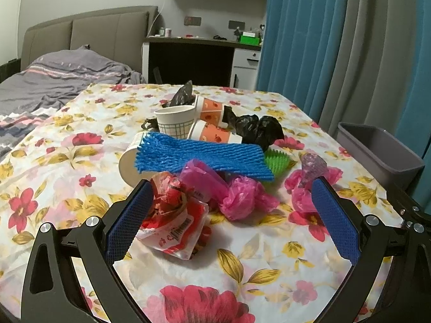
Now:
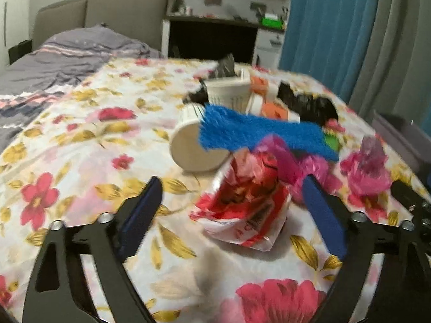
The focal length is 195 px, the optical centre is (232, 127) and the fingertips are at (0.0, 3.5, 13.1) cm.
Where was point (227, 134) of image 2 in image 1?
[160, 158]
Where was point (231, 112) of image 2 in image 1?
[168, 138]
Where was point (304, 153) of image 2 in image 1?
[233, 173]
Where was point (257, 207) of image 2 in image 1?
[171, 221]
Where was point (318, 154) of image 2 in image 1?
[247, 174]
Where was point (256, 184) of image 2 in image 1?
[163, 201]
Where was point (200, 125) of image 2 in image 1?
[137, 150]
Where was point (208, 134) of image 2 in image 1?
[143, 159]
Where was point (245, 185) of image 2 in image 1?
[159, 201]
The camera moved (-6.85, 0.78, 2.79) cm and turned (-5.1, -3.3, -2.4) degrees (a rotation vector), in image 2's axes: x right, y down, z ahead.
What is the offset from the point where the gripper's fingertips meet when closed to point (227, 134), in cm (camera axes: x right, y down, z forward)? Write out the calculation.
In image 1: (160, 158)
Lens distortion: too large to triangulate
Depth ≈ 18.9 cm
Right of the camera = (x - centre x) * depth / focal length = (227 - 232) * 18.9 / 195 = -0.5 cm
Down from the camera = (y - centre y) * depth / focal length = (134 - 127) * 18.9 / 195 = 0.7 cm
Offset = (right, down, depth) - fingertips = (-0.5, 0.7, 18.9) - (0.0, 3.5, 13.1) = (-0.5, -2.8, 5.8) cm
Between the fingers? no
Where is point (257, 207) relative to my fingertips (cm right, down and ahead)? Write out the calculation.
In image 1: (171, 221)
Lens distortion: too large to triangulate
Depth ≈ 13.2 cm
Right of the camera ≈ 1.8 cm
Down from the camera ≈ 5.8 cm
Offset = (right, down, depth) - fingertips = (1.8, 5.8, 13.2) - (0.0, 3.5, 13.1) = (1.8, 2.3, 0.1) cm
Between the fingers? no
